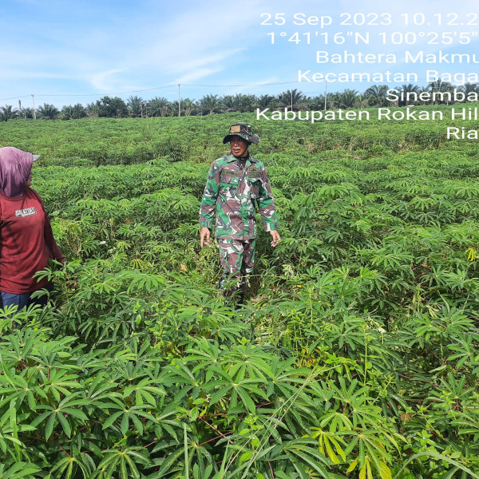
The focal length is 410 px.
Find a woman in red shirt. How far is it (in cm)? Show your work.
Location: (11, 232)
Edges: (9, 146), (17, 307)
Span in pixels = √((17 - 9)² + (307 - 146)²) = 161 px
Physical span ≈ 95.3 cm
Distance from the camera = focal length × physical span / span in pixels = 410 × 95.3 / 161 = 242.7 cm
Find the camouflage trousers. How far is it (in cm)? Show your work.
Location: (235, 263)
Edges: (231, 295), (238, 239)
Span in pixels = √((238 - 231)² + (295 - 239)²) = 56 px
Physical span ≈ 45.6 cm
Distance from the camera = focal length × physical span / span in pixels = 410 × 45.6 / 56 = 333.9 cm
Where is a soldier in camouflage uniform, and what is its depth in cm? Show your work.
Location: (236, 207)
Edges: (239, 123), (239, 298)
Span in pixels = 298 - 123 = 175 px
Physical span ≈ 144.0 cm
Distance from the camera = focal length × physical span / span in pixels = 410 × 144.0 / 175 = 337.4 cm
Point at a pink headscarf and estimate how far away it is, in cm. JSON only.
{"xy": [9, 170], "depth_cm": 233.3}
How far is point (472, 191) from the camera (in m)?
4.230
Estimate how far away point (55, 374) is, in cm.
158.5
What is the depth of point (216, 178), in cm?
340.8
